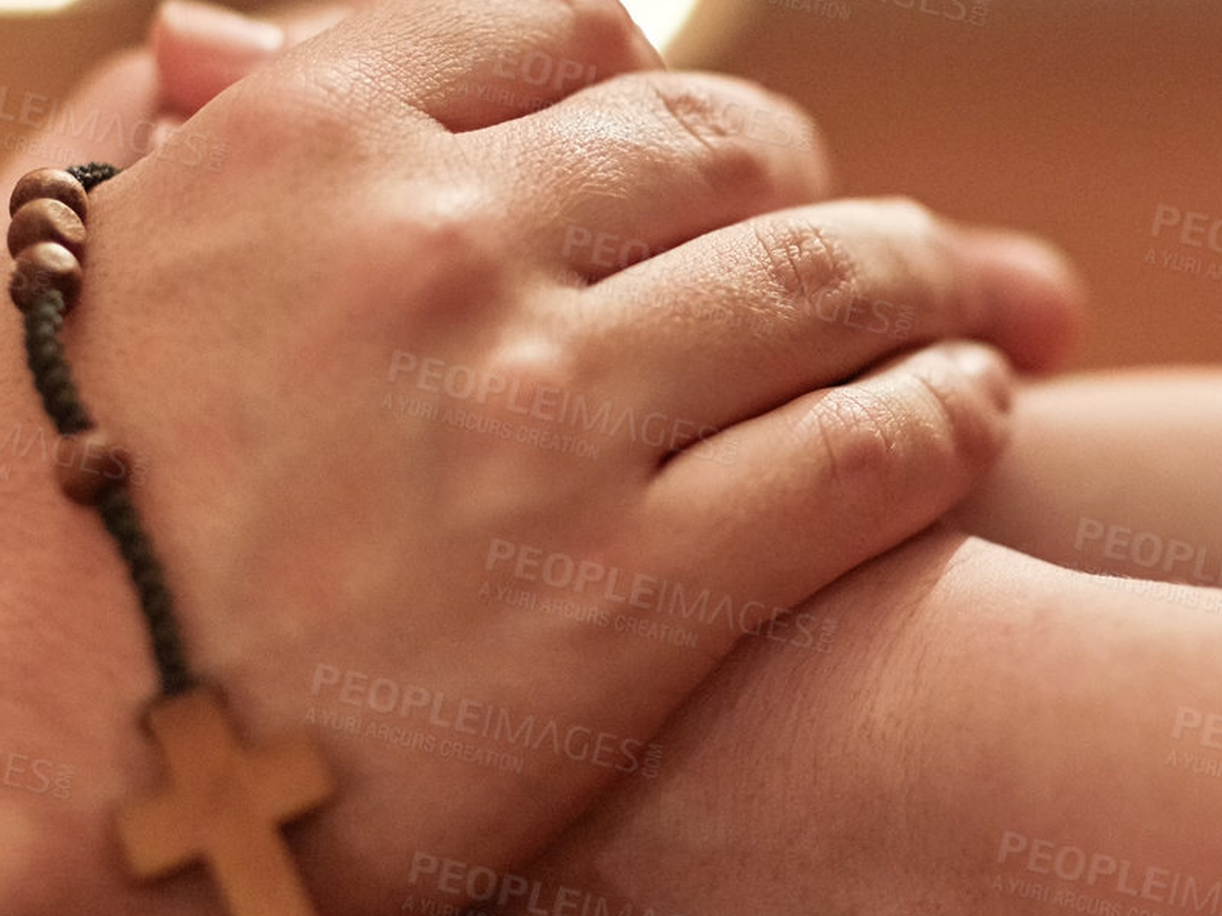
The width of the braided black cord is 4 mm.
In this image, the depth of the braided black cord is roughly 204 mm.
